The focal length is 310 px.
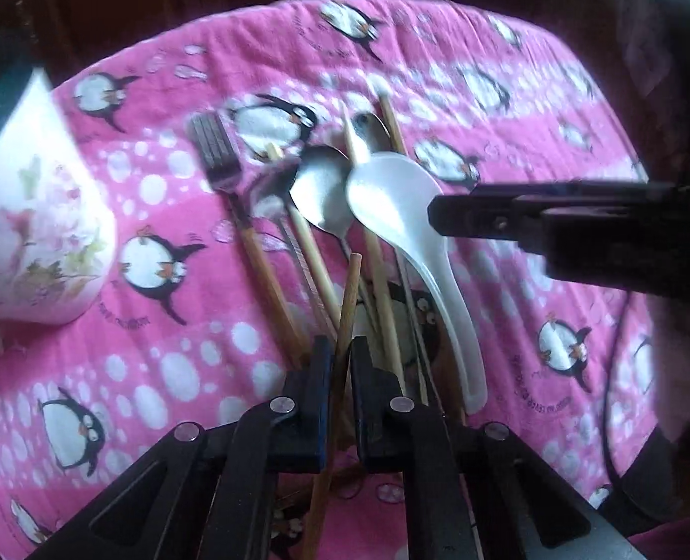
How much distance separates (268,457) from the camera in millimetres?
61

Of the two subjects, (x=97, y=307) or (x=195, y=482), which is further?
(x=97, y=307)

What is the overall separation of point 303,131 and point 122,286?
144 millimetres

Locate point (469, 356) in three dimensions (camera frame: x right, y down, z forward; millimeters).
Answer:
(60, 37, 137)

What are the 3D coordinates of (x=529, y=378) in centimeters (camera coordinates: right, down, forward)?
(10.3, 5.5, 14.4)

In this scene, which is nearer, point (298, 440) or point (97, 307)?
point (298, 440)

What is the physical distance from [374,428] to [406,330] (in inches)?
3.06

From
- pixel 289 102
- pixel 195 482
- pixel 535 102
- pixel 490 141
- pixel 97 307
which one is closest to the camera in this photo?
pixel 195 482

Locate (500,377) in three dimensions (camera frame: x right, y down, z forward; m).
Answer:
(0.083, 0.052, 0.143)

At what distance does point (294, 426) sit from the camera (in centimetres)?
7.5

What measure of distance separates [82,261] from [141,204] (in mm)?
55

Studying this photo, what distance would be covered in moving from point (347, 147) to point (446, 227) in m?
0.083

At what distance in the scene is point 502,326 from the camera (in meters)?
0.153

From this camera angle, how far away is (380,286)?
15.0 cm

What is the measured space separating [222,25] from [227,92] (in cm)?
5.7

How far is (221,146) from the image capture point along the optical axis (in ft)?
0.552

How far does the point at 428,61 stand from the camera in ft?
0.666

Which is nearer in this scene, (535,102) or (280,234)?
(280,234)

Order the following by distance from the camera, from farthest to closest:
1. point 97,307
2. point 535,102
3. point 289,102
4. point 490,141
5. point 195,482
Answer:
point 535,102 → point 490,141 → point 289,102 → point 97,307 → point 195,482

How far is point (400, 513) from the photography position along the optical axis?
4.53 inches

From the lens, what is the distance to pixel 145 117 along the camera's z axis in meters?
0.151

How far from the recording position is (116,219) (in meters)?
0.147

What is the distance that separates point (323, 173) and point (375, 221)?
0.150 ft
